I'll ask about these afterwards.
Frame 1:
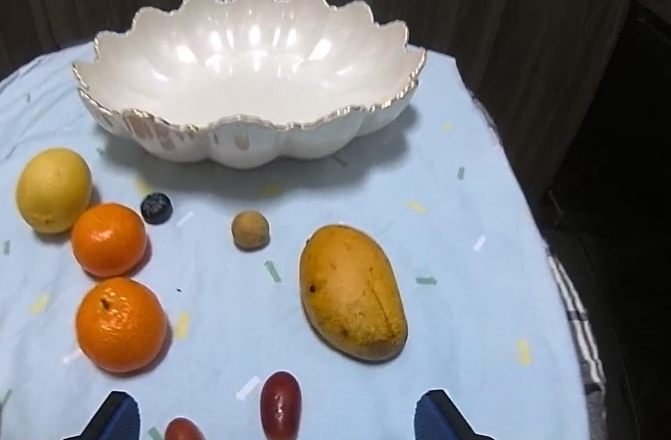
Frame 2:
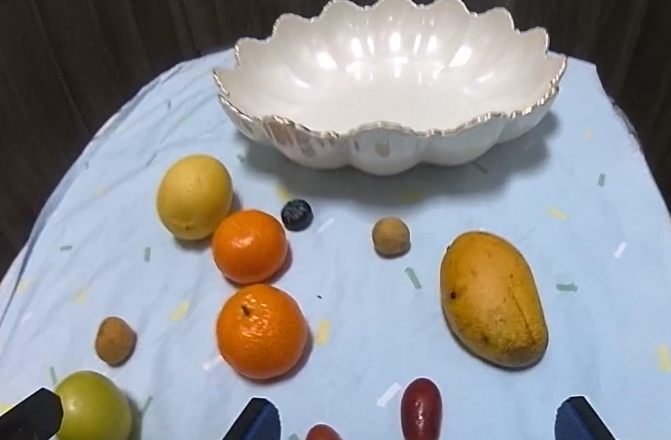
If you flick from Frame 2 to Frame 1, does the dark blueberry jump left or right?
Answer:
left
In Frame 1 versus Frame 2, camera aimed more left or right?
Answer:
right
